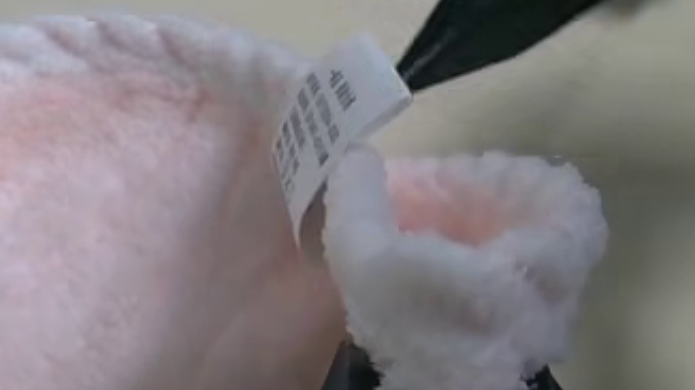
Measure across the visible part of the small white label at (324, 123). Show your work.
Physical span ≈ 1.9 cm
Edge pixels: (279, 176), (385, 54)
Apparent span = √((385 − 279)² + (176 − 54)²) = 162 px
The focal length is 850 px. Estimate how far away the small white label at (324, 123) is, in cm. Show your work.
Depth = focal length × physical span / apparent span = 850 × 1.9 / 162 = 10.0 cm
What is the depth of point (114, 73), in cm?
12.9
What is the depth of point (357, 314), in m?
0.075
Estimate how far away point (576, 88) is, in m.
0.272
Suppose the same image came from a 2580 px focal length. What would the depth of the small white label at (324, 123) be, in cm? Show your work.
Depth = focal length × physical span / apparent span = 2580 × 1.9 / 162 = 30.3 cm
